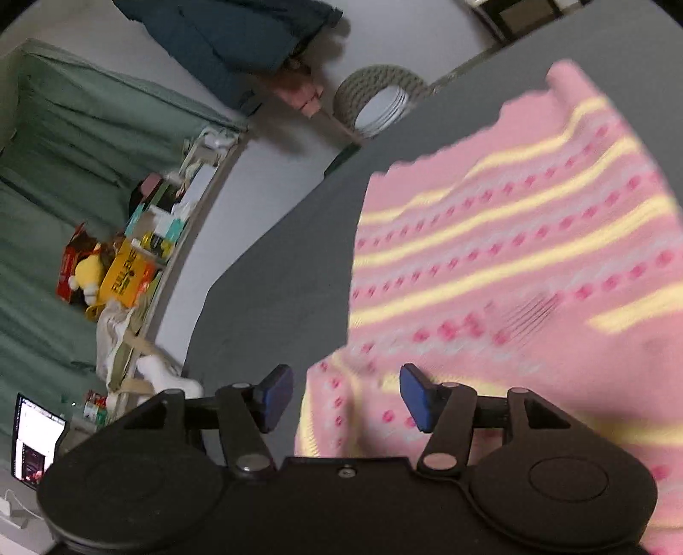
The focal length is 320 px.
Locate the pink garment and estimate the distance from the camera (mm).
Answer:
[512, 256], 166 mm

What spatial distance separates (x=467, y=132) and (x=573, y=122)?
0.397 feet

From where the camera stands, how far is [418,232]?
239mm

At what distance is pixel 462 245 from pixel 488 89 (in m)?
0.203

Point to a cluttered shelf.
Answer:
(141, 256)

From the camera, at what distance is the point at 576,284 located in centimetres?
12.9

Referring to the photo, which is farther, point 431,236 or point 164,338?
point 164,338

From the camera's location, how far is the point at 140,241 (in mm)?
846

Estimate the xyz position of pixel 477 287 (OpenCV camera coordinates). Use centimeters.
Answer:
(7.7, -0.5, 17.8)

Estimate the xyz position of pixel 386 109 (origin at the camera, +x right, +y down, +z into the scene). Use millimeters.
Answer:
(141, -690, 1026)

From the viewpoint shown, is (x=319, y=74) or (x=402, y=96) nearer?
(x=402, y=96)

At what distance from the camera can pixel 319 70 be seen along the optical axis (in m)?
1.230

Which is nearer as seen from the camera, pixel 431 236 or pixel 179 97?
pixel 431 236

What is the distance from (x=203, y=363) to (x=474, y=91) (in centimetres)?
68.2

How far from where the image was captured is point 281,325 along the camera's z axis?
39.2cm

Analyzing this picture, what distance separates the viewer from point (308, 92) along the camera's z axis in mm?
1075

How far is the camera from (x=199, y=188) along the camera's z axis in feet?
3.299

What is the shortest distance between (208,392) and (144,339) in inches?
12.99

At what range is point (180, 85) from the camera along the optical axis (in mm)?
1006
